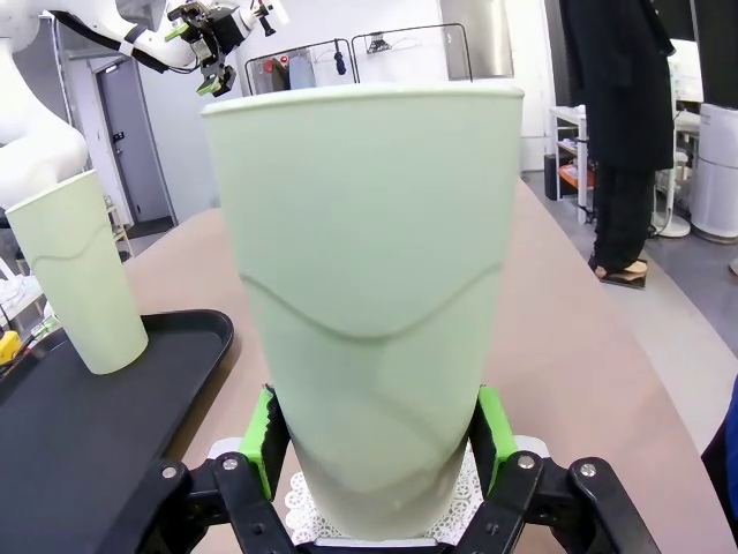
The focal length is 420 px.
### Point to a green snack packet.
Can't see any green snack packet

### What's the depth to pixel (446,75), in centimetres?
336 cm

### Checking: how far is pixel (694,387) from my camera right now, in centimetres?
118 cm

